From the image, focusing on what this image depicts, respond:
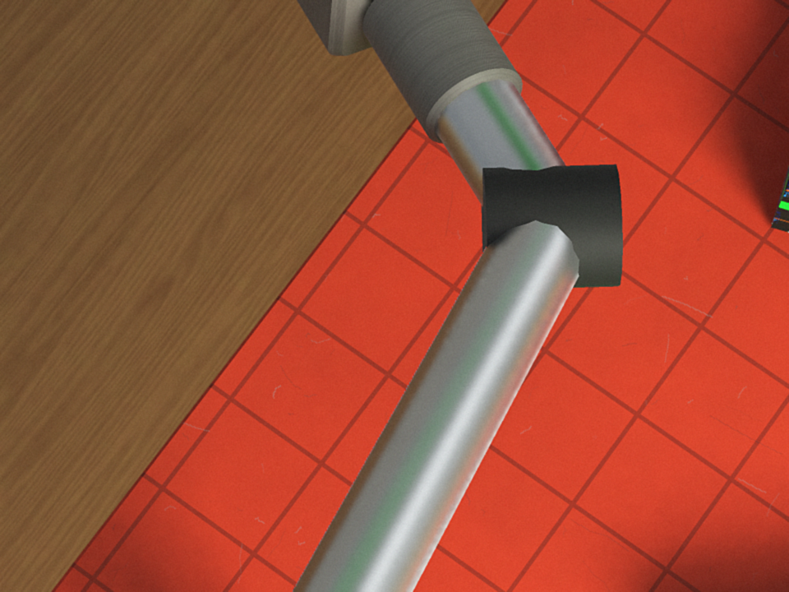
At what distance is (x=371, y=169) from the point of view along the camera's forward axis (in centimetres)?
242.2

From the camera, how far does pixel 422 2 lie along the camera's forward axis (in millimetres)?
1346

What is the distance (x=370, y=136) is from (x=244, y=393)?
87.5cm

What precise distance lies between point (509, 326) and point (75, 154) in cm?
122.7

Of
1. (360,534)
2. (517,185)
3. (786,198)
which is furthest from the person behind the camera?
(786,198)

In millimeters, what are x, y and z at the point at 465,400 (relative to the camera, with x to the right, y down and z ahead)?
(29, 42, 1214)

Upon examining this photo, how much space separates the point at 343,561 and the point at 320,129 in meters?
1.302

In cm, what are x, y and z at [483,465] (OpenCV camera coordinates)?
(4.7, 8.9, 156.5)

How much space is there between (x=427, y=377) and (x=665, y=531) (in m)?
0.367

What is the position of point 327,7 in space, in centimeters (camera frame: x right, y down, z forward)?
(-3.1, -13.2, 136.6)

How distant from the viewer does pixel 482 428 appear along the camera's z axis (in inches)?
47.90

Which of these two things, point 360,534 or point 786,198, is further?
point 786,198

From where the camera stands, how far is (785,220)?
5.199 ft

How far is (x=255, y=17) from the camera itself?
245.9 cm

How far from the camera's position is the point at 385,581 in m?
1.153

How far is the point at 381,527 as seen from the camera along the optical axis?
3.823 feet

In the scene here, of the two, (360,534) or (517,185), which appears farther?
(517,185)

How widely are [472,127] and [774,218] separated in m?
0.317

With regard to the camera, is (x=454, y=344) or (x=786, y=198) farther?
(x=786, y=198)

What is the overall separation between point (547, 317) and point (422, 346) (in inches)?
12.73

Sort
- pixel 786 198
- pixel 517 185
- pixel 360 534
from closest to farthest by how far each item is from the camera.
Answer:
pixel 360 534 → pixel 517 185 → pixel 786 198

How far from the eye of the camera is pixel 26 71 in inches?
96.28

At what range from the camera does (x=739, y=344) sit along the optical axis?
158.4cm
